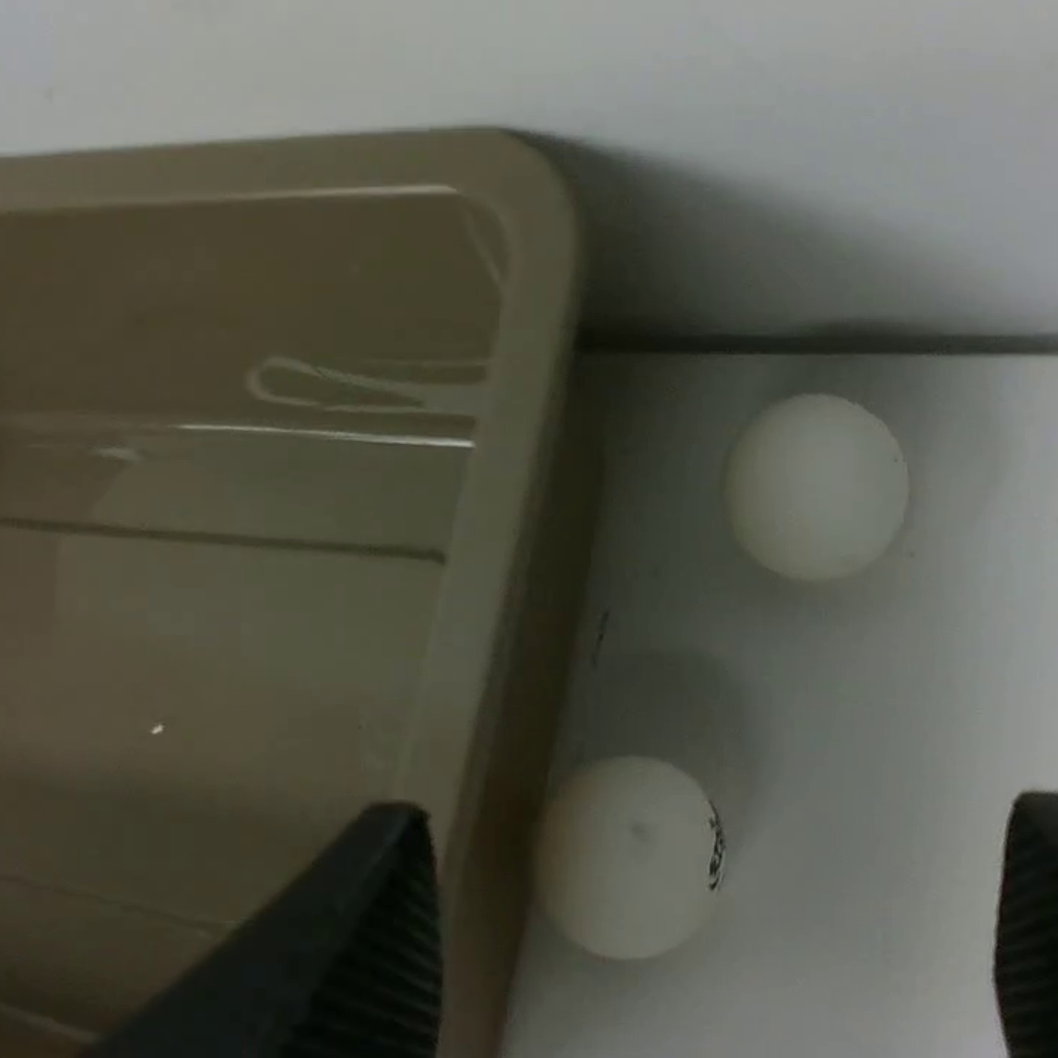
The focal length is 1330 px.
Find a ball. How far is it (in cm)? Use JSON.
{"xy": [813, 468], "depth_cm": 27.1}
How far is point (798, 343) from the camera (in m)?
0.326
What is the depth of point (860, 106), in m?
0.235
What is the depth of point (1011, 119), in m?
0.234
